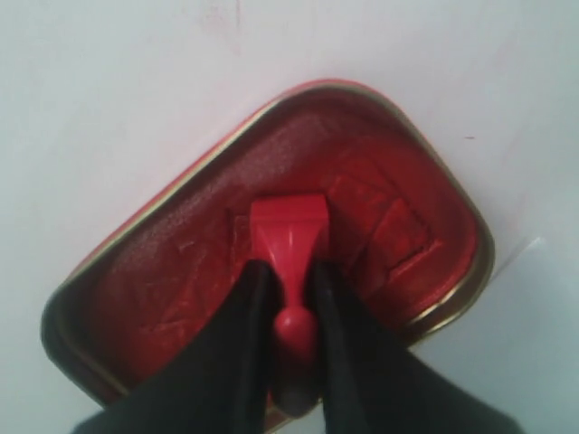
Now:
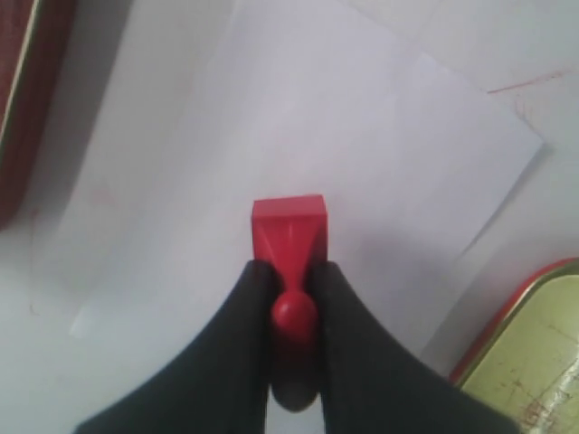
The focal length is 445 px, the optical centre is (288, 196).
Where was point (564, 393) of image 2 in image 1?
out of view
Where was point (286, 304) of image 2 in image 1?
moved
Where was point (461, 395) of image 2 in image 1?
on the gripper
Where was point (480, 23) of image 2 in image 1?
out of view
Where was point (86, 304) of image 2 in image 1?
out of view
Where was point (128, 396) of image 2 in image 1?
on the gripper
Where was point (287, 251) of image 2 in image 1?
moved
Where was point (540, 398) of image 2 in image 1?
out of view
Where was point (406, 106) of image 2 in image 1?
out of view
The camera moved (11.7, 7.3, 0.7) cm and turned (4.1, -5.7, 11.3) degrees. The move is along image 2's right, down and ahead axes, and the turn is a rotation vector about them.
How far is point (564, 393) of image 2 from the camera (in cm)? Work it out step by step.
Match in image 1: out of view, so can't triangulate
Depth ≈ 17.4 cm
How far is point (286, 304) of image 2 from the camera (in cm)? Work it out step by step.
Match in image 1: it moved, so can't triangulate
Depth ≈ 9.6 cm
